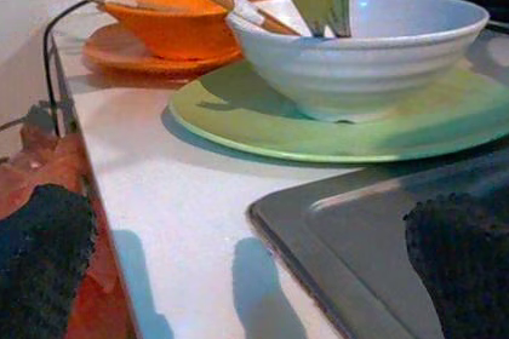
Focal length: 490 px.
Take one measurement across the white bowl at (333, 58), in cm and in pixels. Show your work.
Physical size: about 12.2 cm
Edge pixels: (251, 63), (465, 50)
Size in the image = sqrt((465 - 251)^2 + (63 - 50)^2) = 214 px
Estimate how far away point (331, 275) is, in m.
0.193
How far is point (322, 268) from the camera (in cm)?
19.8
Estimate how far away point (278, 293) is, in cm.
18.9
